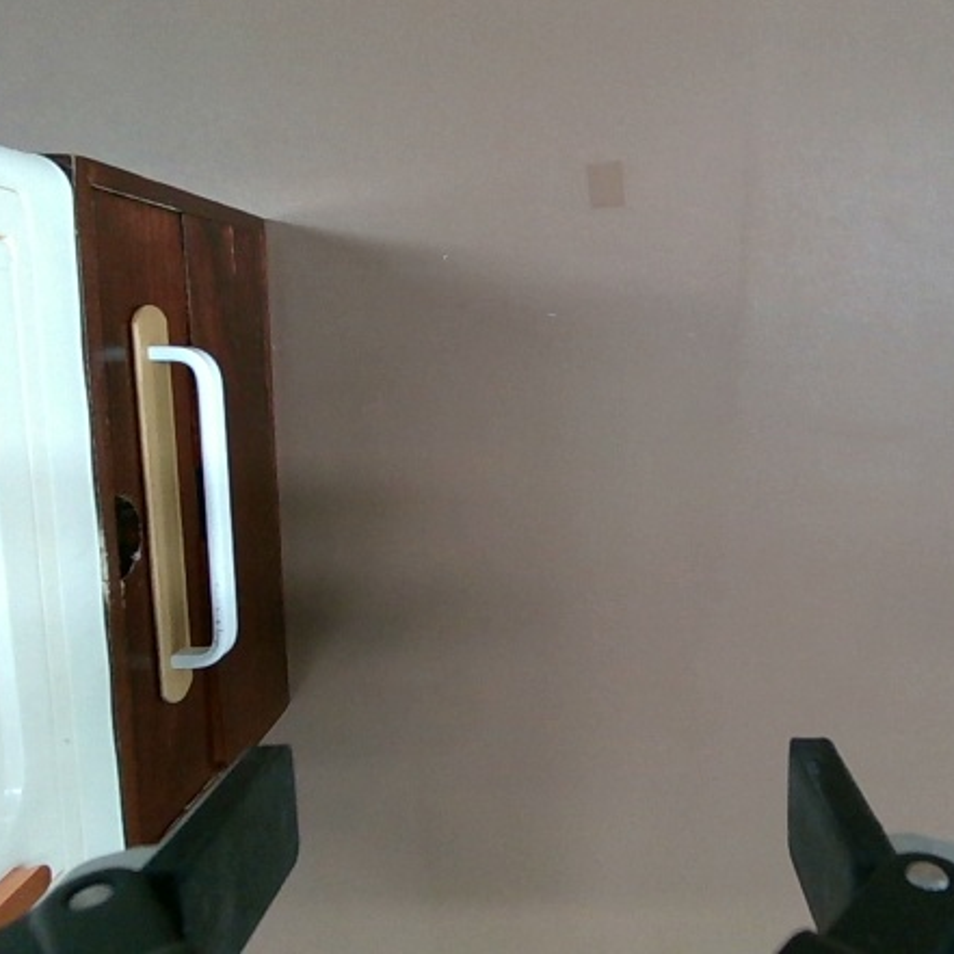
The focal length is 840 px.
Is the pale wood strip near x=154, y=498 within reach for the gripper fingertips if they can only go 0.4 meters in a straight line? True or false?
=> True
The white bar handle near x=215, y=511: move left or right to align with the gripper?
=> Right
